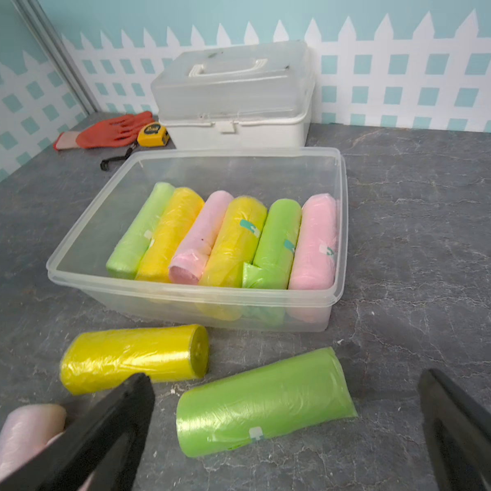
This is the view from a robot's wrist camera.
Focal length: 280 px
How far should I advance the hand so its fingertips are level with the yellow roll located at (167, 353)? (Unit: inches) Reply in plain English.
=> For the fingertips to be even with the yellow roll located at (167, 353), the arm must advance 4.8 in.
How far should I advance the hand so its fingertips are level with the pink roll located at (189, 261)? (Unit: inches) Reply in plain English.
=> For the fingertips to be even with the pink roll located at (189, 261), the arm must advance 7.9 in.
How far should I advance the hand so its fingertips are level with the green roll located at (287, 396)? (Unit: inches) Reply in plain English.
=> For the fingertips to be even with the green roll located at (287, 396), the arm must advance 3.4 in.
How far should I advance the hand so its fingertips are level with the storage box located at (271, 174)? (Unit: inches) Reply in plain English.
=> For the fingertips to be even with the storage box located at (271, 174), the arm must advance 12.6 in.
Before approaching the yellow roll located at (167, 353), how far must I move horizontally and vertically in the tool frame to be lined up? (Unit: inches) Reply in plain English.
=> To line the gripper up with the yellow roll located at (167, 353) in its own frame, it should move 4.3 in left and 4.6 in down.
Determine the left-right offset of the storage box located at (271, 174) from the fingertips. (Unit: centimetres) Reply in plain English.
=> The arm's lateral step to align the jaws with the storage box located at (271, 174) is 2.0 cm left.
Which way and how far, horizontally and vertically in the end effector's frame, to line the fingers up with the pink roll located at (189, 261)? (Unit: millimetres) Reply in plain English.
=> Aligning the claw with the pink roll located at (189, 261) in the gripper frame takes 108 mm left and 72 mm down.
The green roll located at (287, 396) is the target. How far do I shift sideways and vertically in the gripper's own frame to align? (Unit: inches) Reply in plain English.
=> The sideways and vertical offset from the gripper's axis to the green roll located at (287, 396) is 0.1 in right and 4.8 in down.
